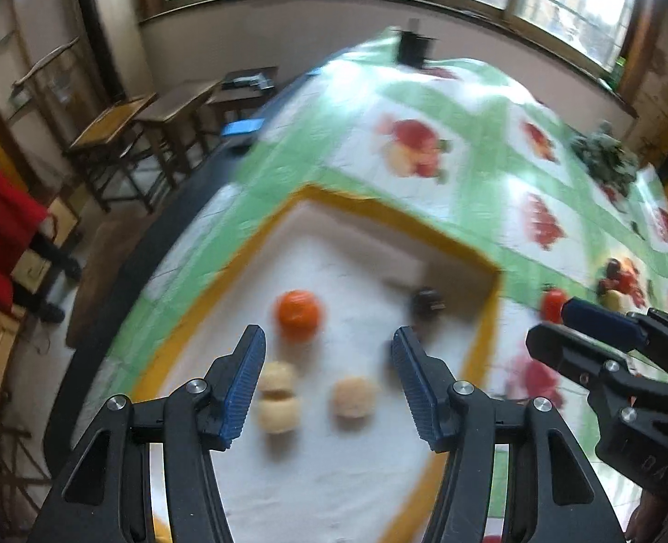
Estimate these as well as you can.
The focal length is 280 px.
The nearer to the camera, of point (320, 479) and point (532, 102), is point (320, 479).
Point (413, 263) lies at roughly 24.0 centimetres from the camera.
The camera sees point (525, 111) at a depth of 37.1 centimetres.
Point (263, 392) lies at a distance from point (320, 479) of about 7.6 centimetres.
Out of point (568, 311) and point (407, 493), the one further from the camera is point (407, 493).
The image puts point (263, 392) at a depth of 17.1 centimetres.
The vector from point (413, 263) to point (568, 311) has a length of 13.9 centimetres.
